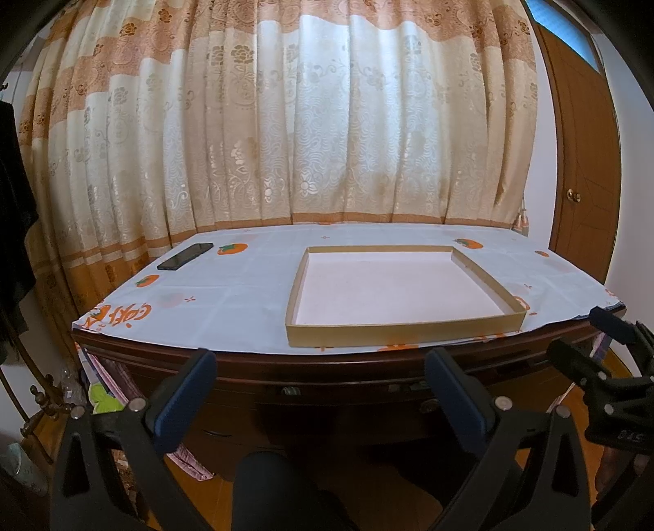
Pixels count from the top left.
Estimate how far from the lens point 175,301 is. about 35.7 centimeters
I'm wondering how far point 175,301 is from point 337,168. about 56.5 centimeters
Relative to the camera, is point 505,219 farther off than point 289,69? yep
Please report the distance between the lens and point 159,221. about 70.1 centimeters
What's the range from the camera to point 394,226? about 73.3 centimeters
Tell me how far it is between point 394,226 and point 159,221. about 77.1 centimeters
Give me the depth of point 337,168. about 68.2 centimeters
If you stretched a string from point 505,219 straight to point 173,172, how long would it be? about 117.5 centimeters
